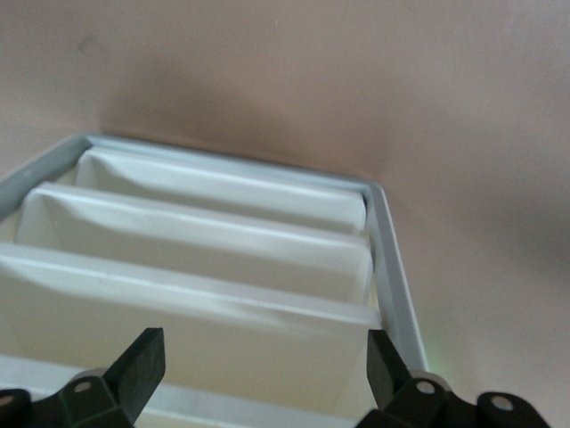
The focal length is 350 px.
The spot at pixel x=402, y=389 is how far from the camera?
Roughly 10.7 cm.
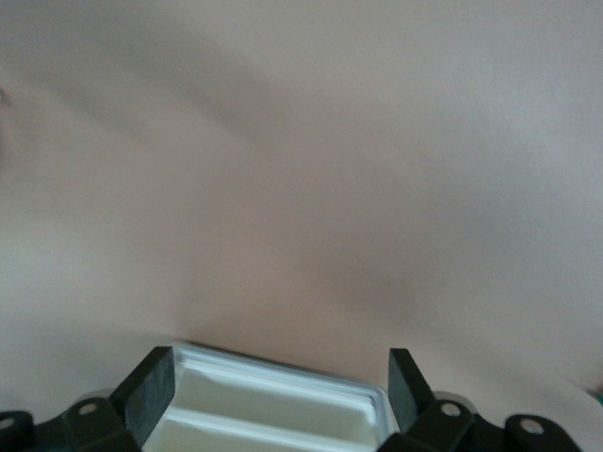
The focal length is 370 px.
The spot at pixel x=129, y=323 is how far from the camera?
Roughly 45.3 cm.
